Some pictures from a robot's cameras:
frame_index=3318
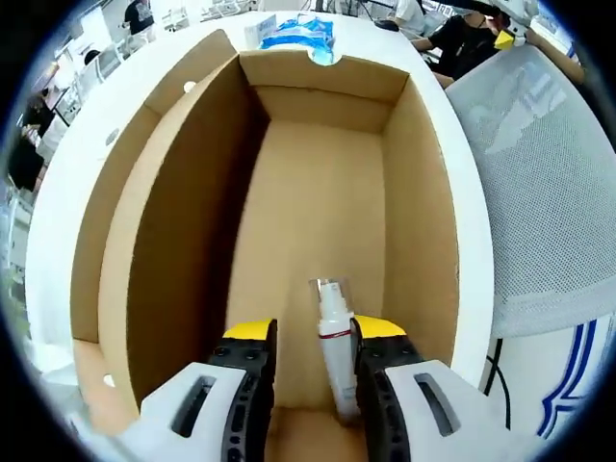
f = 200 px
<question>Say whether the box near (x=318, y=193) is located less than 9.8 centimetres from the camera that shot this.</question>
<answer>no</answer>
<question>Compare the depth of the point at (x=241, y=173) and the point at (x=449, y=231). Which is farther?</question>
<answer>the point at (x=241, y=173)</answer>
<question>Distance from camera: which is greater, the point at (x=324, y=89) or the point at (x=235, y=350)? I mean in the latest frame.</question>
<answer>the point at (x=324, y=89)</answer>
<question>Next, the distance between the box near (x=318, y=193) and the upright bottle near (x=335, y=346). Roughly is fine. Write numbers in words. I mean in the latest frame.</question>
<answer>thirteen centimetres</answer>
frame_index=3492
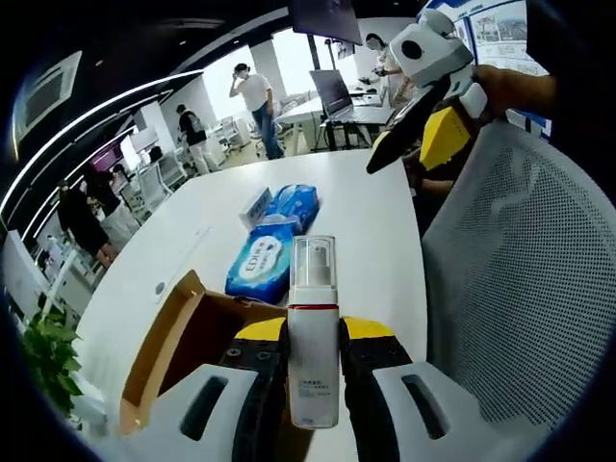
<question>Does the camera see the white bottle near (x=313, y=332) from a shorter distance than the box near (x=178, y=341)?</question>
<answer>yes</answer>
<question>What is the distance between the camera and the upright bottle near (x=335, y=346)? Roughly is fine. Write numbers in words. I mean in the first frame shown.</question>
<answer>nine centimetres</answer>
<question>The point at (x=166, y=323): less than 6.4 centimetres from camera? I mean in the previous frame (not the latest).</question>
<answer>no</answer>
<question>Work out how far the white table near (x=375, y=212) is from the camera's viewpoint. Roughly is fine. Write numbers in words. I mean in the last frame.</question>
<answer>forty-five centimetres</answer>
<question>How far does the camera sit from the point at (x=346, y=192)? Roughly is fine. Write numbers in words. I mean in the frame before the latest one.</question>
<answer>eighteen centimetres</answer>
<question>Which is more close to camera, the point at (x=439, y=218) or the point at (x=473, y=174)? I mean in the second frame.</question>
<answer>the point at (x=473, y=174)</answer>
